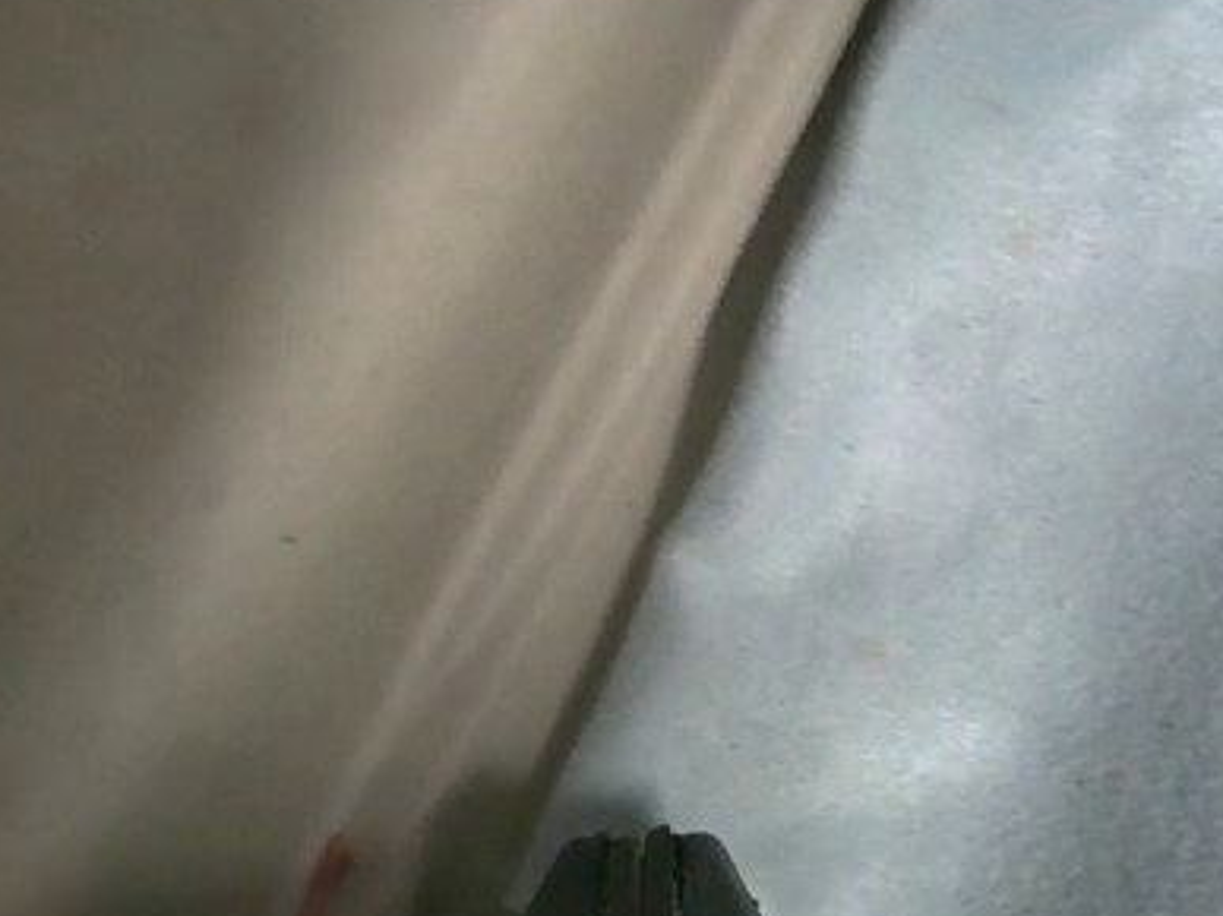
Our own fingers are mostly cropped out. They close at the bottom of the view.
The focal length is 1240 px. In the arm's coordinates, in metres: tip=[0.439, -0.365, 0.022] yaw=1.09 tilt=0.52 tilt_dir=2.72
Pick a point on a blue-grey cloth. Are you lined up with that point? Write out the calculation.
Blue-grey cloth: pixel (1132, 655)
Going straight down, the gripper lands at: (639, 914)
Gap right in the image: about 0.037 m
Gap up in the image: about 0.019 m
Image right, in the arm's axes = (cos(yaw), sin(yaw)) = (cos(1.09), sin(1.09)) = (0.462, 0.887)
Image up, in the arm's axes = (-sin(yaw), cos(yaw)) = (-0.887, 0.462)
Move = gap right * image right + gap up * image up = 0.037 * (0.462, 0.887) + 0.019 * (-0.887, 0.462) = (0.000, 0.042) m
New position = tip + move = (0.439, -0.365) + (0.000, 0.042) = (0.439, -0.323) m
Distance to move = sqrt(0.000^2 + 0.042^2) = 0.042 m
Lined up (within 0.02 m)? 0.042 >= 0.02, so no
